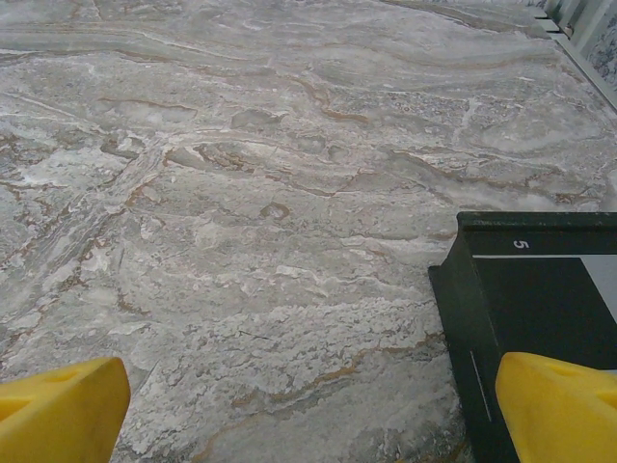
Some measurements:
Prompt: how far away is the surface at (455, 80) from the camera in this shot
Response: 28.1 cm, roughly.

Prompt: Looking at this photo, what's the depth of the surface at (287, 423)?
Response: I'd estimate 13.7 cm.

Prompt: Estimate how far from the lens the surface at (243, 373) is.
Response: Around 14.7 cm.

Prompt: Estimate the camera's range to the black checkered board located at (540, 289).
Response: Close to 12.9 cm.

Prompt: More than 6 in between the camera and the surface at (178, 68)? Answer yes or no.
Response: yes

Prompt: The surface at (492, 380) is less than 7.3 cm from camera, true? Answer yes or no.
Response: no

